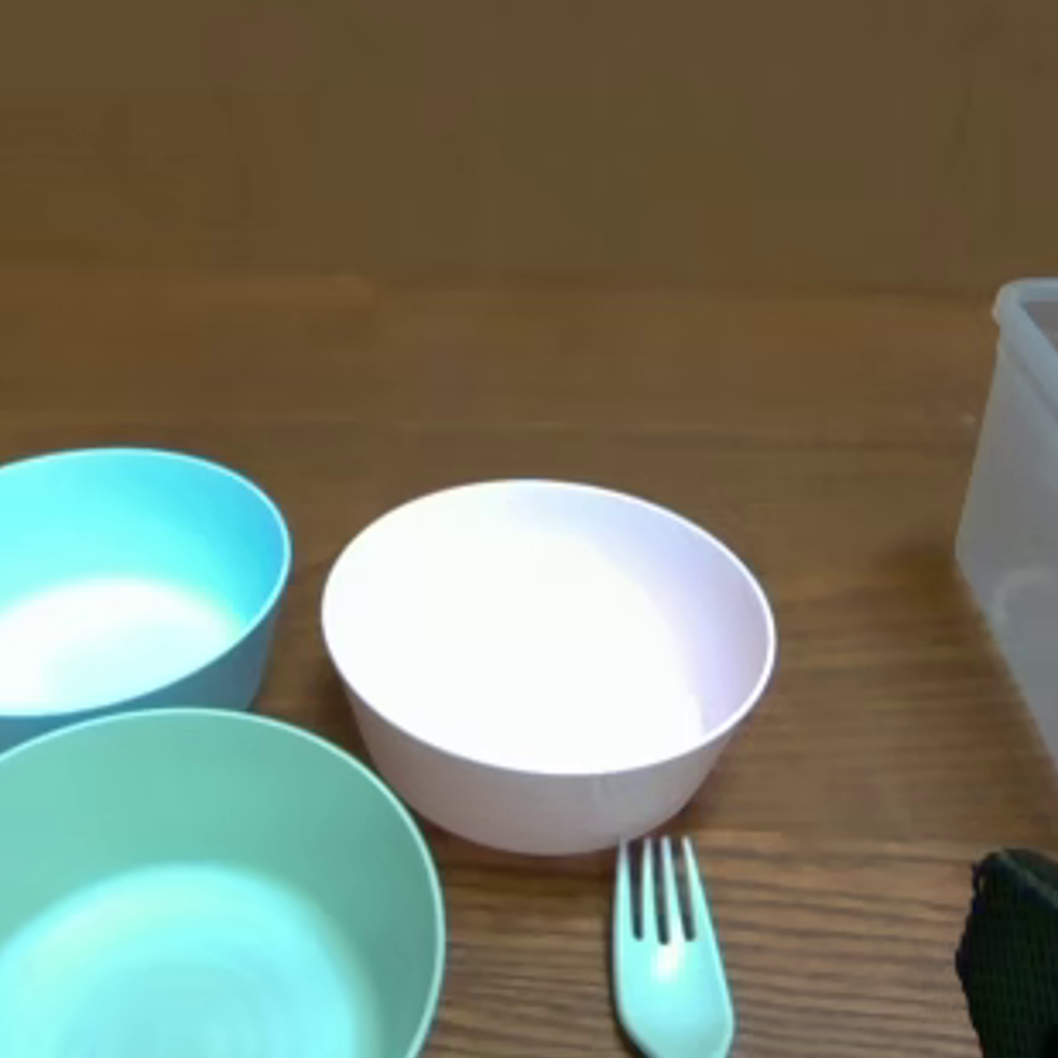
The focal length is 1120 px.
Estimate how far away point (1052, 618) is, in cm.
31.1
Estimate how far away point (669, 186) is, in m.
0.564
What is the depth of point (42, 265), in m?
0.607
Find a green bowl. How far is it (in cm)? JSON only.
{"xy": [162, 919], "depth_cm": 26.3}
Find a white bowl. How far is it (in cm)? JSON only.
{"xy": [549, 624], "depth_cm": 34.4}
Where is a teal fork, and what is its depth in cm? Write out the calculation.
Pixel: (672, 980)
Endpoints: (614, 972), (724, 972)
Span in pixels = 724 − 614 = 110 px
Physical span ≈ 2.4 cm
Distance = focal length × physical span / span in pixels = 1120 × 2.4 / 110 = 24.4 cm
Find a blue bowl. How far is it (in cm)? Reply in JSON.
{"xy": [63, 597], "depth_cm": 36.0}
